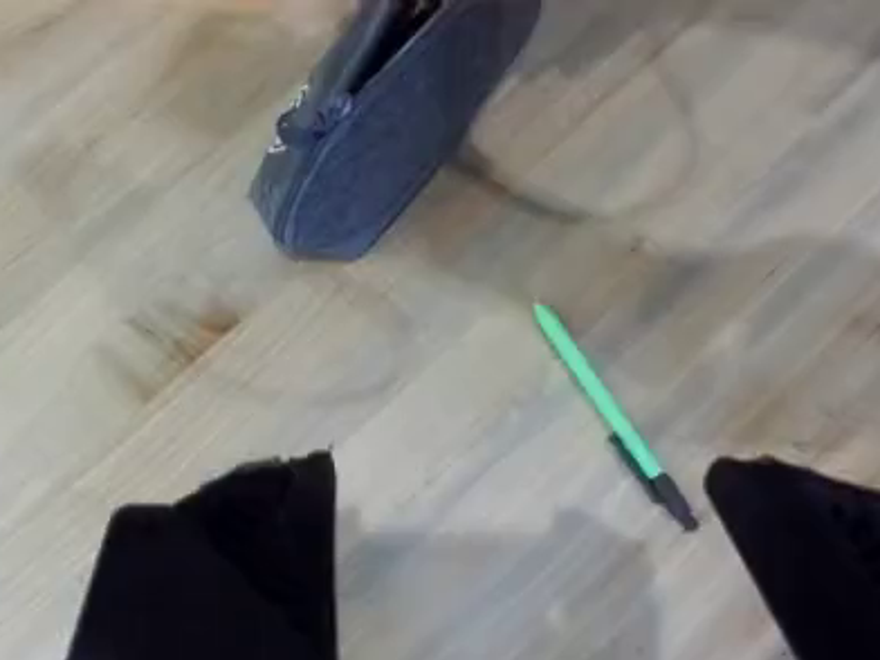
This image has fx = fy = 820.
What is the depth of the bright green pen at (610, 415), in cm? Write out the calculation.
True span ≈ 14.4 cm
Endpoints: (534, 307), (691, 529)
Span in the image = sqrt((691 - 534)^2 + (529 - 307)^2) = 272 px
Distance from the camera = focal length * true span / span in the image = 820 * 14.4 / 272 = 43.4 cm
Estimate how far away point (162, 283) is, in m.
0.47
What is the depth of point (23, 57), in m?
0.50
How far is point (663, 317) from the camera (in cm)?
45.6
